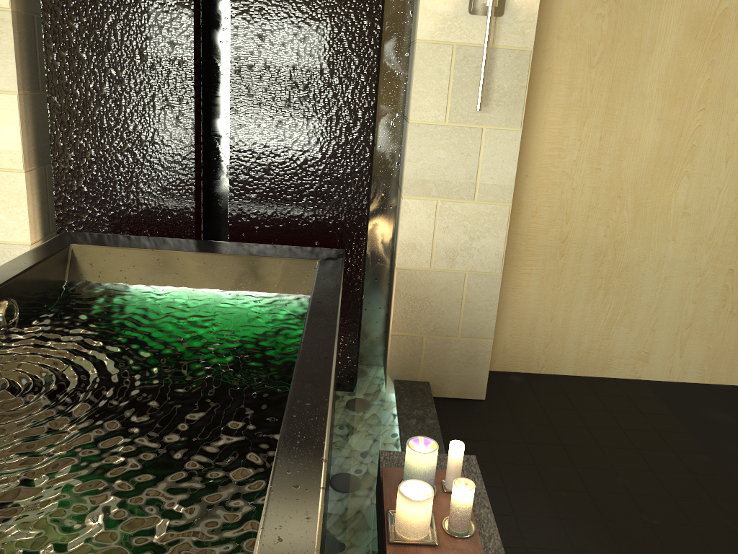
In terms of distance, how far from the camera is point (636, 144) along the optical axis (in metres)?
2.95

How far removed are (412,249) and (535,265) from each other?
0.73 m

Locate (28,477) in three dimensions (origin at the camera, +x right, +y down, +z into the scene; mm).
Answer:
(-637, 394, 1196)

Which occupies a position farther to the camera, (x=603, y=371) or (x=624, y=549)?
(x=603, y=371)

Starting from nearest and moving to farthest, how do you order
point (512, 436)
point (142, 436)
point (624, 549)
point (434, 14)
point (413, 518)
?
point (142, 436) → point (413, 518) → point (624, 549) → point (434, 14) → point (512, 436)

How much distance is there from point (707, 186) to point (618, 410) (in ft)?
3.72

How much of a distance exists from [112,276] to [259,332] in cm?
68

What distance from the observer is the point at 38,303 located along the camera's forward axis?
2018 mm

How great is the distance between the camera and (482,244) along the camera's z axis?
2.74 m

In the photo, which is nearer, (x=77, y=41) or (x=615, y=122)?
(x=77, y=41)

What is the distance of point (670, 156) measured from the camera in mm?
2966

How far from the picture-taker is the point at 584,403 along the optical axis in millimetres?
2999

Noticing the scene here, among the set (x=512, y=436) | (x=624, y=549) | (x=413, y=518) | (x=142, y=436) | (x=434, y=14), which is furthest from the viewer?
(x=512, y=436)

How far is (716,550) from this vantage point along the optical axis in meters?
2.09

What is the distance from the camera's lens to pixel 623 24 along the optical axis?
9.18 feet

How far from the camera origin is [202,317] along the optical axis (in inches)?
79.1

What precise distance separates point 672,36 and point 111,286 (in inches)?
100

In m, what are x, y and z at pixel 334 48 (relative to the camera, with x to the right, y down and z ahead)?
(-0.14, -0.86, 2.52)

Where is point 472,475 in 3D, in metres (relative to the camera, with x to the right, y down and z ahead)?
(0.33, 0.66, 2.05)

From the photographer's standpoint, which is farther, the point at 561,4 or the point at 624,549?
the point at 561,4

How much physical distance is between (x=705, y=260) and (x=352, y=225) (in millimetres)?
1761

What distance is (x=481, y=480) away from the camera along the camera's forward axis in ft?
6.64

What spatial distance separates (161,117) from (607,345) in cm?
238
